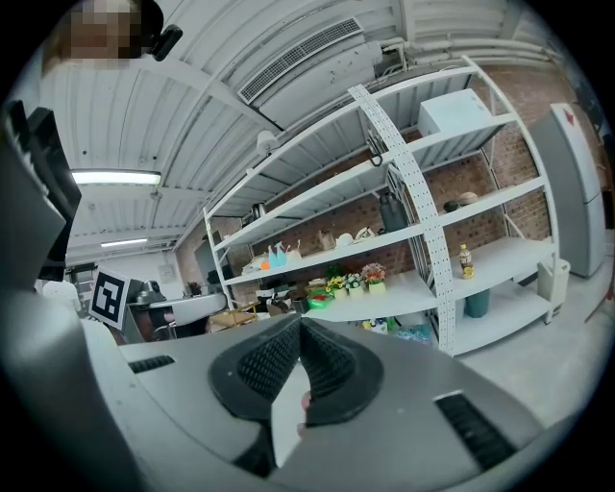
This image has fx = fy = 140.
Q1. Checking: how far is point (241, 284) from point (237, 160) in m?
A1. The distance is about 2.18 m.

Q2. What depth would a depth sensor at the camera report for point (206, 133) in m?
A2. The depth is 1.40 m.

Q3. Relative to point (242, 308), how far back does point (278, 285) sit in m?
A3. By about 0.54 m.

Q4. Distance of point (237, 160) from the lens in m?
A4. 2.20 m or so.

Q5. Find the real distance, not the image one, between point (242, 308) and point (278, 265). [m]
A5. Straight line: 0.52 m.

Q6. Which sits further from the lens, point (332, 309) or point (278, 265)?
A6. Point (278, 265) is farther.

